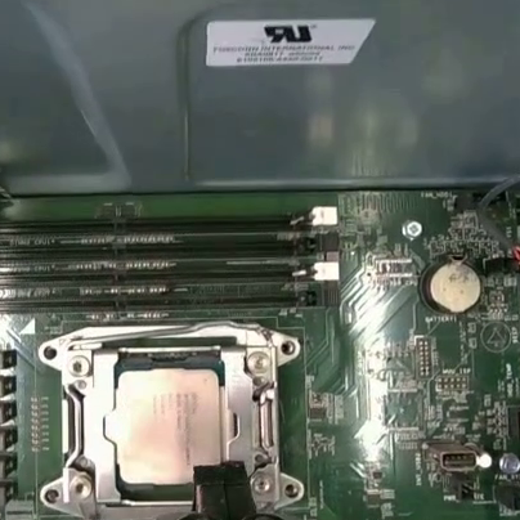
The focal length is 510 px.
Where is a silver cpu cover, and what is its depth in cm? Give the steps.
Position in the image: (164, 400)
Endpoints: (64, 424), (277, 418)
Apparent span = √((277 − 64)² + (424 − 418)²) = 213 px
Real span ≈ 8.2 cm
Depth = focal length × real span / apparent span = 510 × 8.2 / 213 = 19.6 cm
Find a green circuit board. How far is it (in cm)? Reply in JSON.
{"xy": [395, 375], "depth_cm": 20.3}
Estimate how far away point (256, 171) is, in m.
0.186
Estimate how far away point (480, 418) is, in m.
0.203
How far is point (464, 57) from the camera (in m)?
0.102
